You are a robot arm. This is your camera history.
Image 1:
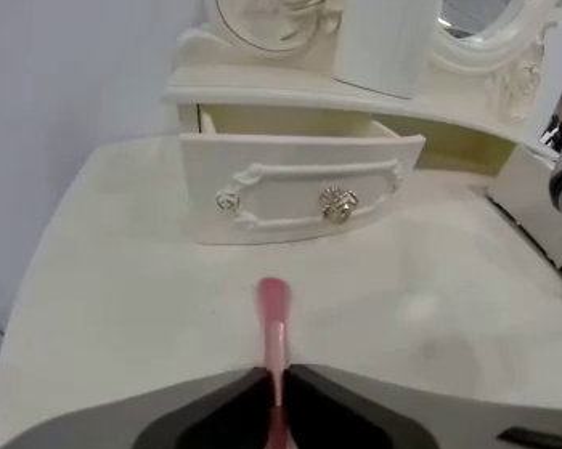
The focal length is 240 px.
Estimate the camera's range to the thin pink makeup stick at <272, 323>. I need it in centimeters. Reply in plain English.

It's 12.2 centimetres away.

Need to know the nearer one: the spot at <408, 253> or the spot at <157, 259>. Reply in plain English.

That would be the spot at <157, 259>.

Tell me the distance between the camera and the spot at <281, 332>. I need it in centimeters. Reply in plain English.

Looks like 11.8 centimetres.

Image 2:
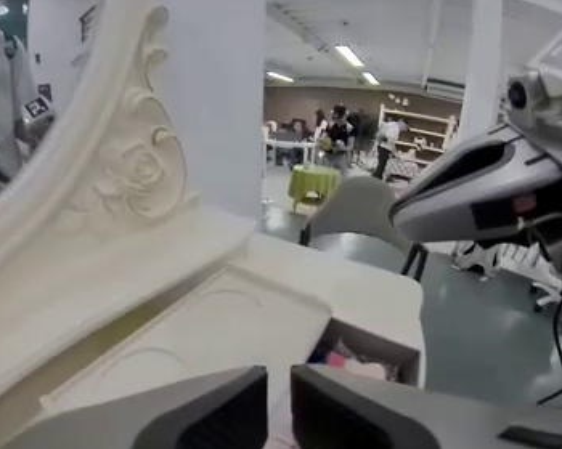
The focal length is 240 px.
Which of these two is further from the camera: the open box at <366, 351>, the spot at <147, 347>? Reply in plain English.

The farther one is the open box at <366, 351>.

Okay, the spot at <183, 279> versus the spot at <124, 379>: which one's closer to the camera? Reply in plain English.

Should be the spot at <124, 379>.

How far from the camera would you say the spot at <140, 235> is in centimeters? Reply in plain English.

Looks like 32.4 centimetres.

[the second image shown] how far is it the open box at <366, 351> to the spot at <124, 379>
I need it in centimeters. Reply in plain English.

Estimated: 22.3 centimetres.

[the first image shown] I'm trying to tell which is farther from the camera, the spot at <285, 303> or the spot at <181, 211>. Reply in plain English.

The farther one is the spot at <181, 211>.

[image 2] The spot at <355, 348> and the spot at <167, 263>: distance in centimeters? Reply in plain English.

Around 23.4 centimetres, point to point.

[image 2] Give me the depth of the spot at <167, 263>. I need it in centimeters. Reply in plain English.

About 27.3 centimetres from the camera.

